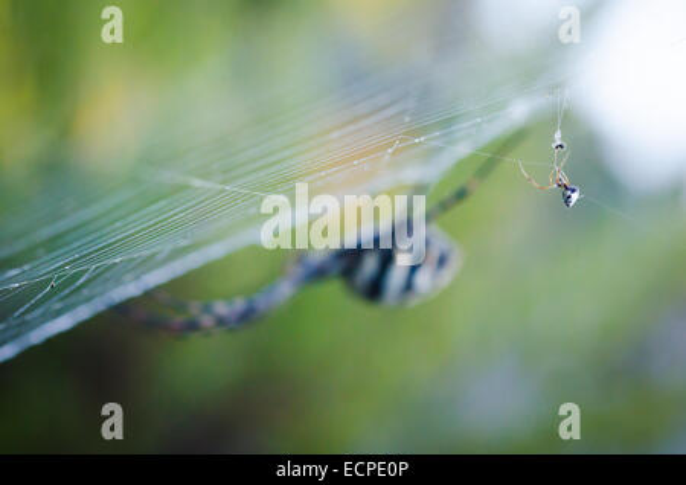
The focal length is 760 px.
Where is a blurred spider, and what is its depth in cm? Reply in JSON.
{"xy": [336, 264], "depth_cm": 10.8}
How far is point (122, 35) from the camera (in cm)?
11.2
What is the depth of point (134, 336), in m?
0.128
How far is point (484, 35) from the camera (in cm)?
13.5
